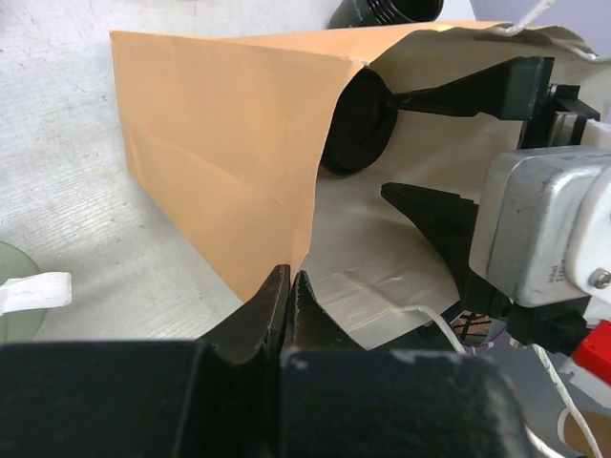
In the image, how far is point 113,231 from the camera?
341mm

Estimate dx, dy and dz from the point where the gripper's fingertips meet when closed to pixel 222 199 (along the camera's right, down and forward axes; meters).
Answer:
(-0.034, -0.033, 0.031)

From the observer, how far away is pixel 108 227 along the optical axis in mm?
339

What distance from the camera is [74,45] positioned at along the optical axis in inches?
13.14

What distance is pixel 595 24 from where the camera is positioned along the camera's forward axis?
1.735 feet

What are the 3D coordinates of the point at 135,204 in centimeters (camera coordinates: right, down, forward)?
(-15.8, -2.7, 35.0)

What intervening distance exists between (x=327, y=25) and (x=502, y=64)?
1.214 feet

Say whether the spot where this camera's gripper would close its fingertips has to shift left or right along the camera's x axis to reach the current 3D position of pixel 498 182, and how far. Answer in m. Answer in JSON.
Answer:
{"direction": "right", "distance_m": 0.061}

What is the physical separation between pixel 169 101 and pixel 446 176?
20.6 cm

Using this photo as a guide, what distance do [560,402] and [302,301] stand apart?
750 millimetres

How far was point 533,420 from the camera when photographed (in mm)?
610

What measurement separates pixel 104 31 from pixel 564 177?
0.40m

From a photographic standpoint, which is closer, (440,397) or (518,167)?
(440,397)

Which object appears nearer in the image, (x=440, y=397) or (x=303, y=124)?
(x=440, y=397)

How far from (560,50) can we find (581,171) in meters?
0.13

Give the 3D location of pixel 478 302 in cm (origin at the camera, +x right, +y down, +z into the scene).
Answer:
(7.9, 3.2, 16.9)

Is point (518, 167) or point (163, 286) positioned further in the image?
point (163, 286)

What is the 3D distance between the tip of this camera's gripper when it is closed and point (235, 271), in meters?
0.04

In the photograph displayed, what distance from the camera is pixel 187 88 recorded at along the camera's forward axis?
0.19 m

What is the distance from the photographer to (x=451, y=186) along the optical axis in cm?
28.8

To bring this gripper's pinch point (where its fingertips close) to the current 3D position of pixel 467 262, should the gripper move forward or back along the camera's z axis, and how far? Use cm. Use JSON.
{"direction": "forward", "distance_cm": 3.8}

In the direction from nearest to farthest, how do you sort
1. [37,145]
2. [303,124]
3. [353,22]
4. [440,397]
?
[440,397] → [303,124] → [37,145] → [353,22]

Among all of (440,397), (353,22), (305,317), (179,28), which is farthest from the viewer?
(353,22)

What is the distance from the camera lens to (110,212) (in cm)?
34.0

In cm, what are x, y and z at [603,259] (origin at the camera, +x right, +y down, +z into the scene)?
(7.8, 0.7, 9.7)

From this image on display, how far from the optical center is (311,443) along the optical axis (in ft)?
0.09

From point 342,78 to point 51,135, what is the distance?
318mm
